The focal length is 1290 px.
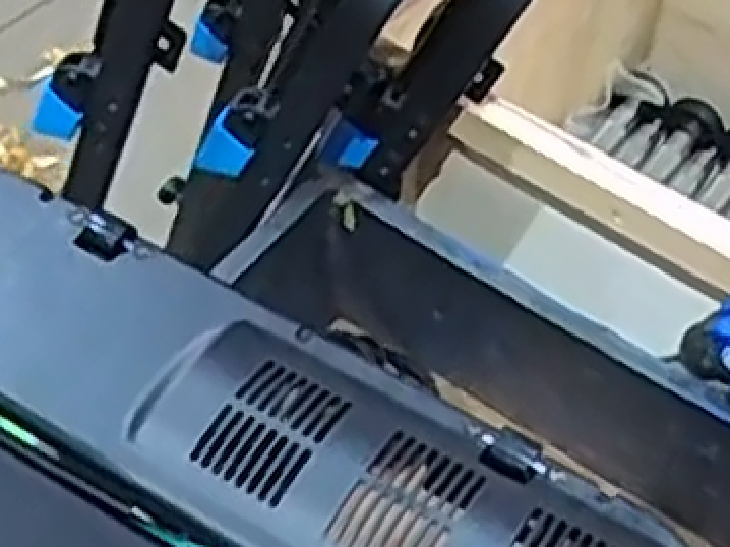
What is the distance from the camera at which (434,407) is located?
1.946ft

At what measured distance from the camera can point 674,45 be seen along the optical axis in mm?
1467

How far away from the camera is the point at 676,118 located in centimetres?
140.7

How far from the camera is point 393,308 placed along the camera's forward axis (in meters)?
0.96

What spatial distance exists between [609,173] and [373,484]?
334 mm

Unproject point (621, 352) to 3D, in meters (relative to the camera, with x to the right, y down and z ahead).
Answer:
(0.165, 0.051, 0.831)

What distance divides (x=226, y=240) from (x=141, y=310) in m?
0.60

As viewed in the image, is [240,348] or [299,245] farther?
[299,245]

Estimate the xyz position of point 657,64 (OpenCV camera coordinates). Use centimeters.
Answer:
(34.5, -24.6, 149.4)

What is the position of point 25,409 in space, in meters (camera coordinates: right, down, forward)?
(-0.152, 0.060, 0.596)

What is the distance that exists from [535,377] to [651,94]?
0.61 meters

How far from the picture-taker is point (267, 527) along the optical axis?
1.811 feet

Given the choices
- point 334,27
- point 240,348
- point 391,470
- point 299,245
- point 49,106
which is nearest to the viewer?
point 391,470

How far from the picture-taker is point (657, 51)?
1.48 meters

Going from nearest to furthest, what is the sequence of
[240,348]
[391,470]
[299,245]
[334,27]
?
[391,470] < [240,348] < [334,27] < [299,245]

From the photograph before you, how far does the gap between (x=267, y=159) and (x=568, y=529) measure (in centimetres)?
40.1

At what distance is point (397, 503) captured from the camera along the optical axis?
55.5cm

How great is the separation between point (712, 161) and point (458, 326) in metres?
0.59

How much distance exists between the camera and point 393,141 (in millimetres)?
886

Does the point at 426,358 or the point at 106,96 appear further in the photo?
the point at 426,358

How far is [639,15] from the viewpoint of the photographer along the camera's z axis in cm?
145.4

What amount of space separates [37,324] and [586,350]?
1.252 feet

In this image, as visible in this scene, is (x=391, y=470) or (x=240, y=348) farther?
(x=240, y=348)
